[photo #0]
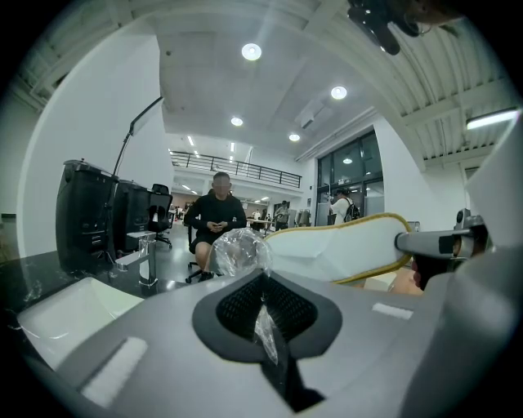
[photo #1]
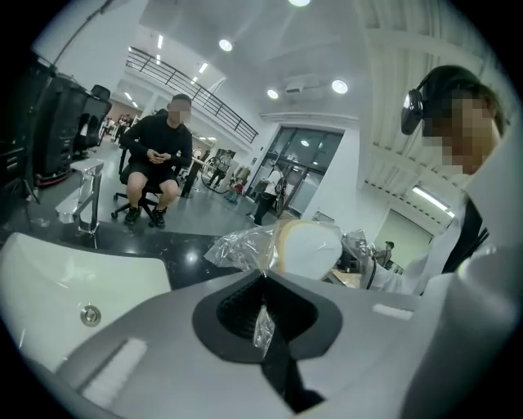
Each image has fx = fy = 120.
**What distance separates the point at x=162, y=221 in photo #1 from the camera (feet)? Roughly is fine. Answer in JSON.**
{"result_ft": 4}

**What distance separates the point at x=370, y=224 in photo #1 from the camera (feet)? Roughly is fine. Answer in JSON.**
{"result_ft": 10}

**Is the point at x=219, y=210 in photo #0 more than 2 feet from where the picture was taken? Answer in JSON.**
{"result": true}

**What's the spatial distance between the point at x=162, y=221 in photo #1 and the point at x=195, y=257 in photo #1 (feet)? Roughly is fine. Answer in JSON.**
{"result_ft": 4}

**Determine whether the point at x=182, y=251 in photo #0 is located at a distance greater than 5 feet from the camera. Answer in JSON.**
{"result": true}

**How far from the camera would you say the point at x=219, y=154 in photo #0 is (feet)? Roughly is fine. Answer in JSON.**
{"result_ft": 26}

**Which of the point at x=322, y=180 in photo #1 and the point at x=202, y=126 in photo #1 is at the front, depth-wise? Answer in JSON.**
{"result": "point at x=322, y=180 in photo #1"}

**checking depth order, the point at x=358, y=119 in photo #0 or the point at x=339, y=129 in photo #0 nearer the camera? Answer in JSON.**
{"result": "point at x=358, y=119 in photo #0"}

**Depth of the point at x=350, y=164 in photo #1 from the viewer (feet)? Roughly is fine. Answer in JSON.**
{"result_ft": 12}

